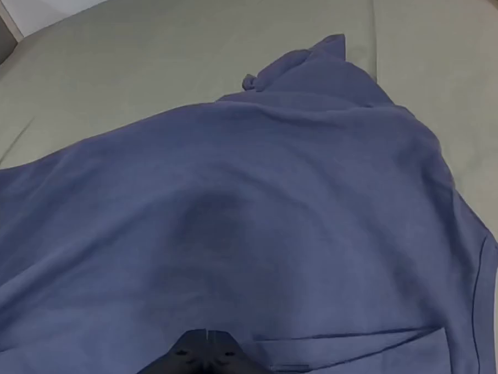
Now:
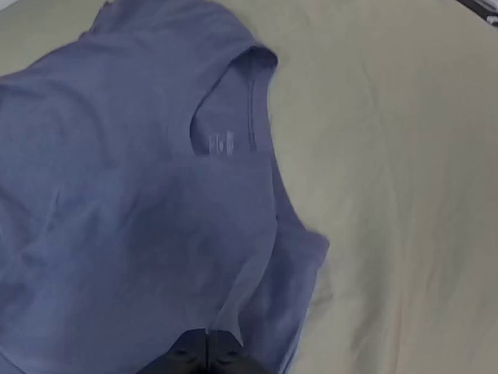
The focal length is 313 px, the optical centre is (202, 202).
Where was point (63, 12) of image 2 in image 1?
[195, 31]
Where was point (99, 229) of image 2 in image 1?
out of view
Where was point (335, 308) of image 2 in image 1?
out of view
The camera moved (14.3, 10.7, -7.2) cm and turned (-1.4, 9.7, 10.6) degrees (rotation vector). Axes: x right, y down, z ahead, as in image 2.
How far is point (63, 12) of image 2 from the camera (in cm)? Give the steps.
Match in image 1: (195, 31)
Lens distortion: too large to triangulate
Depth by eye ≈ 53.4 cm
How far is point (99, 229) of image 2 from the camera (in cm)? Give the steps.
Match in image 1: out of view, so can't triangulate
Depth by eye ≈ 22.6 cm
